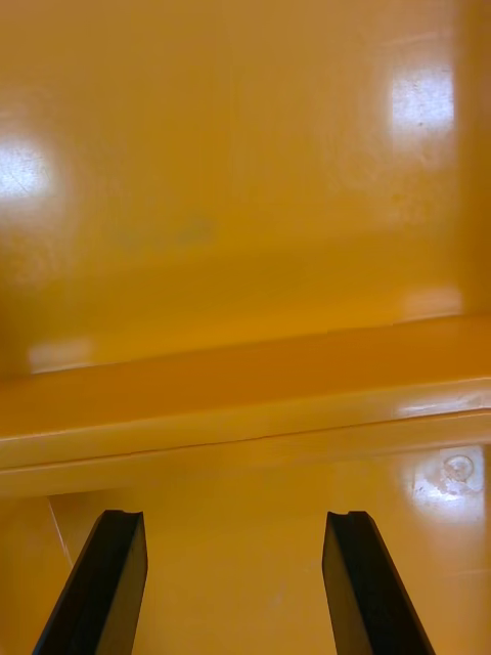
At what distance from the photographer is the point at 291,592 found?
27.3 cm

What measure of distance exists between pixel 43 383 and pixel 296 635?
247 mm

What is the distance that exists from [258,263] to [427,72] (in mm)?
118

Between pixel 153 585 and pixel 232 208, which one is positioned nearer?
pixel 232 208

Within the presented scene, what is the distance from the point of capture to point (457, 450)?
0.242 metres

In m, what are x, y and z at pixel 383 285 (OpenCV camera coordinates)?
(0.077, -0.022, 0.213)

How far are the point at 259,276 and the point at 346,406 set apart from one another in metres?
0.084

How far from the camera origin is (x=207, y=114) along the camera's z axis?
0.192m

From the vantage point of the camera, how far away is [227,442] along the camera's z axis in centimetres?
16.9

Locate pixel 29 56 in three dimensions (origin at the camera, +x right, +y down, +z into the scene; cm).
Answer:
(-9.8, -12.7, 18.8)

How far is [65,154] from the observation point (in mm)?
199

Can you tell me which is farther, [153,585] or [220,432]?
[153,585]

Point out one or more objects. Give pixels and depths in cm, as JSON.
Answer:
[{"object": "bare orange bin floor", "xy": [246, 154], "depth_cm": 19.7}]

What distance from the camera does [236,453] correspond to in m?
0.171

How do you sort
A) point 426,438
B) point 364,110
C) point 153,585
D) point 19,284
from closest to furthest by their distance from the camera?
point 426,438 → point 364,110 → point 19,284 → point 153,585

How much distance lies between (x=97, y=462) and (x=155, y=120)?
0.161 metres

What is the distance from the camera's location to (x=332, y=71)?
186mm

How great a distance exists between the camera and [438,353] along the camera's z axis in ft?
0.599
